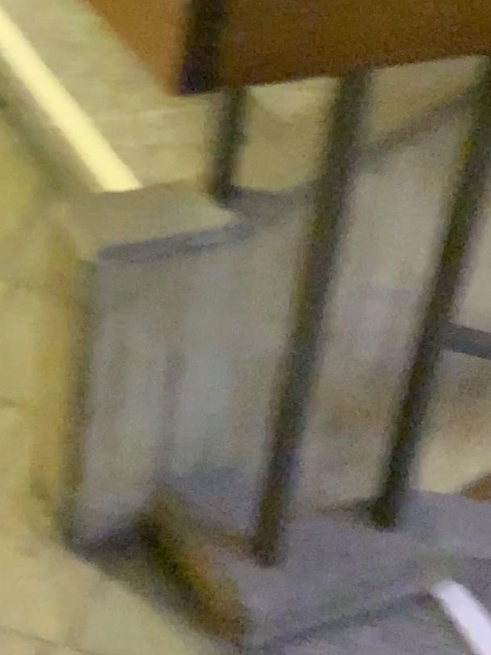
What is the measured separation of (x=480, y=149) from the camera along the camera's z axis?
1.61 metres

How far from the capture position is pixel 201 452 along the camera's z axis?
6.08 feet

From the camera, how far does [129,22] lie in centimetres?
137

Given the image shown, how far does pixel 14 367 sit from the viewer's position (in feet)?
6.99

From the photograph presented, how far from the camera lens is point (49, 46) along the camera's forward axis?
9.15 ft

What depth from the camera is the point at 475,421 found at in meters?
2.10

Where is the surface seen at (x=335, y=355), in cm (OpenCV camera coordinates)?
(13, 4, 192)

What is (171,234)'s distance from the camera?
5.29ft

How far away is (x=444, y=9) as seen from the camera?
133 centimetres

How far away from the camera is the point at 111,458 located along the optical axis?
5.88ft
